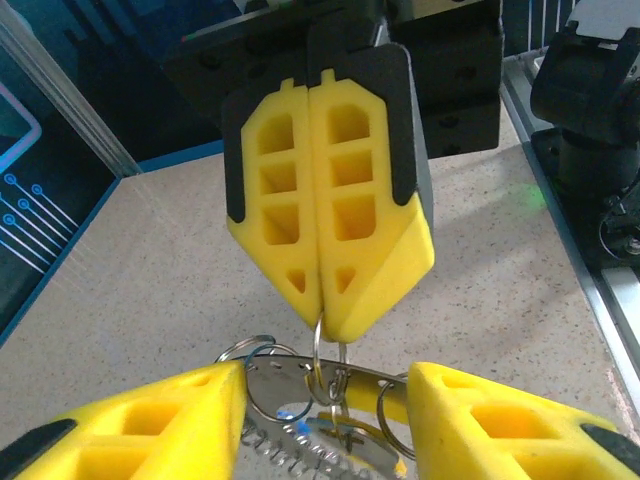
Does the camera see the spot at pixel (x=40, y=246) at a greater distance than the spot at pixel (x=66, y=398)? Answer: yes
What's the range from the camera to the spot at pixel (x=317, y=110)? Answer: 97 millimetres
Say the depth of the spot at pixel (x=555, y=132). Answer: 441 millimetres
If you measured straight from the spot at pixel (x=40, y=246) to the spot at pixel (x=581, y=200) with a ruler, what would you get? Answer: 777 millimetres
Judging from the image, how far is the spot at pixel (x=478, y=247) from the spot at pixel (x=504, y=224)? Answer: 38 millimetres
Say the depth of the spot at pixel (x=478, y=247). Answer: 381 millimetres
Let me know whether the spot at pixel (x=504, y=224) is farther from the camera than 900 millimetres. Answer: no
